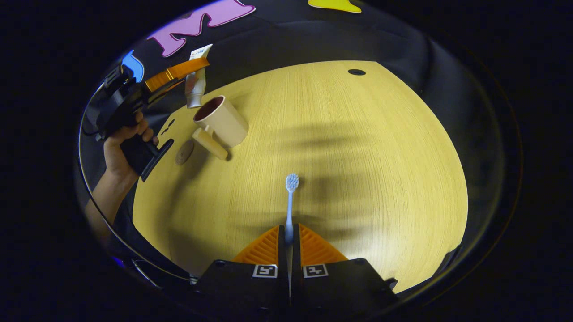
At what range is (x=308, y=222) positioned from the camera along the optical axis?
0.604 ft

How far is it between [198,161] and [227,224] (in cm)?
19.8

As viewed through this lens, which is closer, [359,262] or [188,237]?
[359,262]

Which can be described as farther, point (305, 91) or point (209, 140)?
point (305, 91)

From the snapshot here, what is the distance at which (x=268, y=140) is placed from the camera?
0.893ft

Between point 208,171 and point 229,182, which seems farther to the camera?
point 208,171

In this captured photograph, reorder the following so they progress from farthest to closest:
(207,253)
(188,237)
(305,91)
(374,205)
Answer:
(305,91) > (188,237) > (207,253) > (374,205)

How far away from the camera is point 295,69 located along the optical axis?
0.398 m

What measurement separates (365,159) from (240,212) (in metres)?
0.224

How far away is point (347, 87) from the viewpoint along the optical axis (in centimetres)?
28.6

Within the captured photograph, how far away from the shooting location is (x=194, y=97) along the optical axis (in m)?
0.187

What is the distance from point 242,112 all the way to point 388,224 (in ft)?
1.372

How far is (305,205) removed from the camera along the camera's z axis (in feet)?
0.649

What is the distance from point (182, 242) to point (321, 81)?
0.582 metres

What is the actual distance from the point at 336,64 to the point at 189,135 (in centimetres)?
57.4

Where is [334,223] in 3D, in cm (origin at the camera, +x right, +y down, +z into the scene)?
(6.4, 9.1, 17.3)

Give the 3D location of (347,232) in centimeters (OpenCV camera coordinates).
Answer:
(8.1, 10.3, 16.2)

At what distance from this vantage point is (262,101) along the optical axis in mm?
345

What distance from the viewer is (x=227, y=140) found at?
271 mm

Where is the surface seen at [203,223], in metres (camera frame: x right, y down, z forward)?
(-0.167, 0.133, 0.229)

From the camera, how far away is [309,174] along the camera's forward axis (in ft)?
0.715

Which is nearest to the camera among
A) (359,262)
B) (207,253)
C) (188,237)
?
(359,262)
